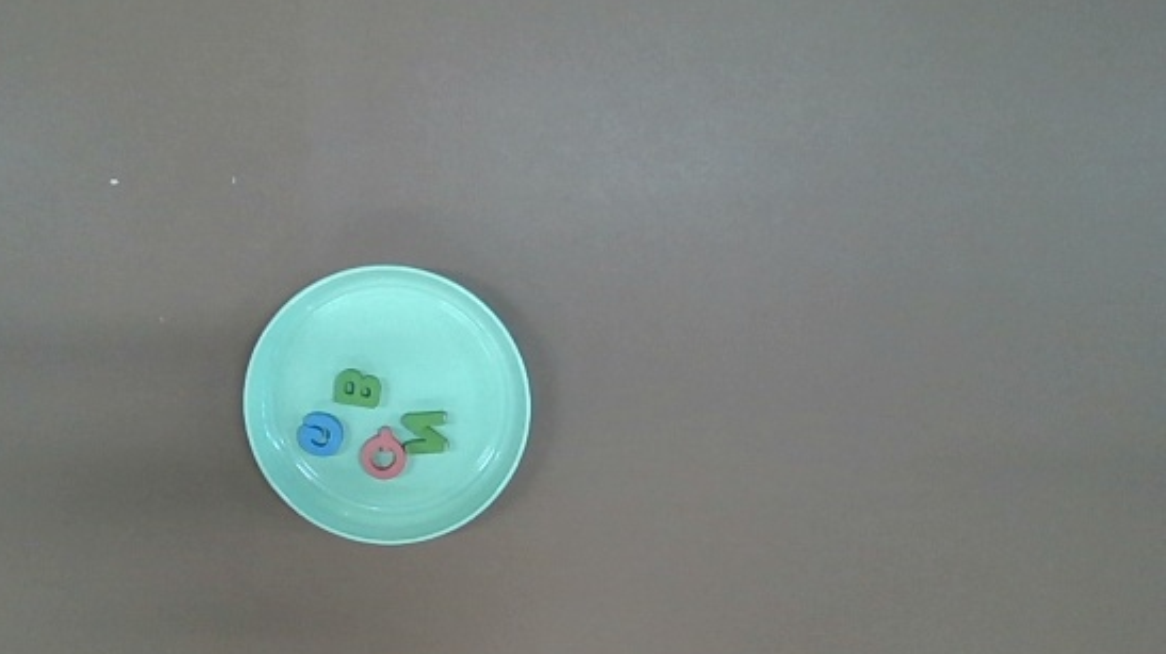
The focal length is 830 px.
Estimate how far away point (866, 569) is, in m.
0.630
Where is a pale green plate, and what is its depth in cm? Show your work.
Location: (378, 350)
Opposite edges: (244, 405), (529, 405)
Apparent span = 529 - 244 = 285 px
Physical span ~ 19.8 cm
Depth = focal length * physical span / apparent span = 830 * 19.8 / 285 = 57.7 cm
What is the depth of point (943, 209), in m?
0.573
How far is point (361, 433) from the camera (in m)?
0.597
